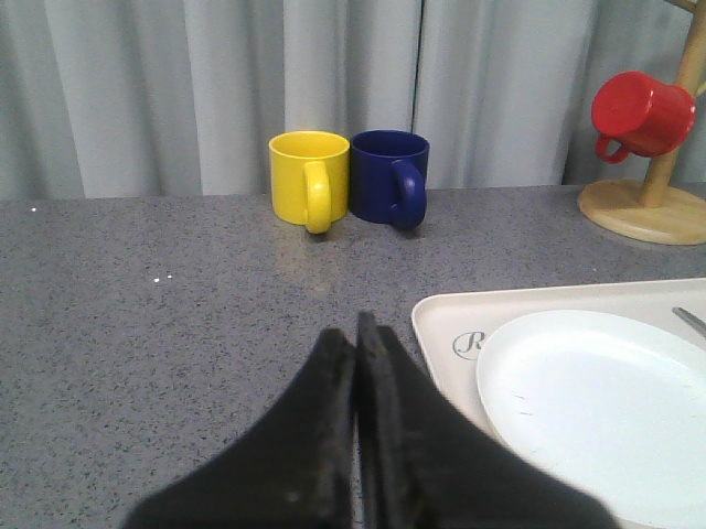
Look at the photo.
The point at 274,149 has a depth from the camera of 0.583 m.
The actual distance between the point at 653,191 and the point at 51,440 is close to 0.622 m.
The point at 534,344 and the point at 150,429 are 0.282 m apart.
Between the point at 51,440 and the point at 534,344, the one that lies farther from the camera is the point at 534,344.
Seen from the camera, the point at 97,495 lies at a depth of 0.310 m.
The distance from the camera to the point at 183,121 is 0.643 m.
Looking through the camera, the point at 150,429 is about 0.351 m away.
